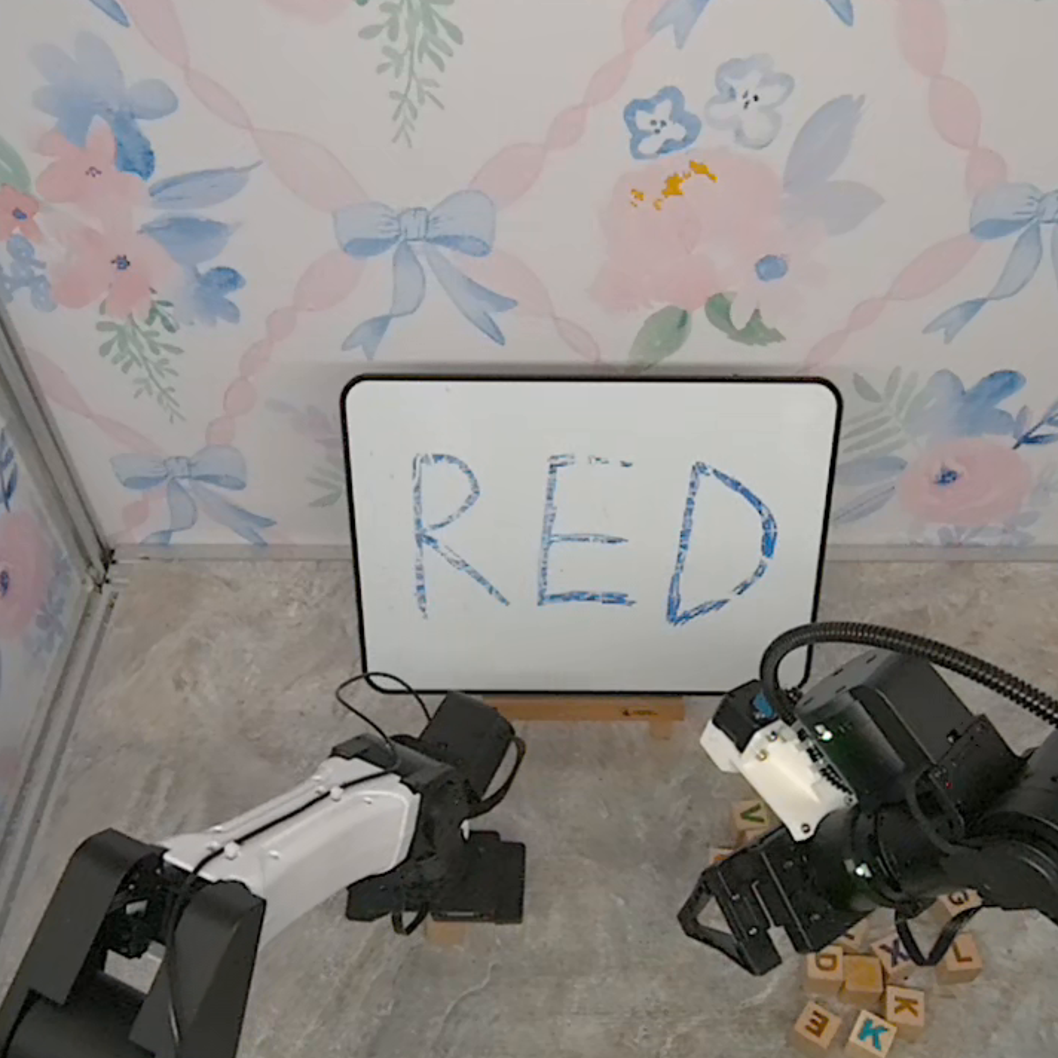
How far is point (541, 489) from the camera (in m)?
0.960
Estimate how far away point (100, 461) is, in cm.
117.5
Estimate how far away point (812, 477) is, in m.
0.954
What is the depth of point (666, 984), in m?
0.926
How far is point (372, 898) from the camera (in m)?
0.850
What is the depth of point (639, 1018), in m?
0.910
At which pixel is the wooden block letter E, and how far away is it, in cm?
(818, 1026), 87.5 cm
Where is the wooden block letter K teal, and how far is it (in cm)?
(868, 1039), 86.9 cm
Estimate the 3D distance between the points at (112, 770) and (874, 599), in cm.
80.0
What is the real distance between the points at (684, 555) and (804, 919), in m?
0.449
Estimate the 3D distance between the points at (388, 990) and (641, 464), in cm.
49.3
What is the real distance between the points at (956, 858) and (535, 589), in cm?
55.3
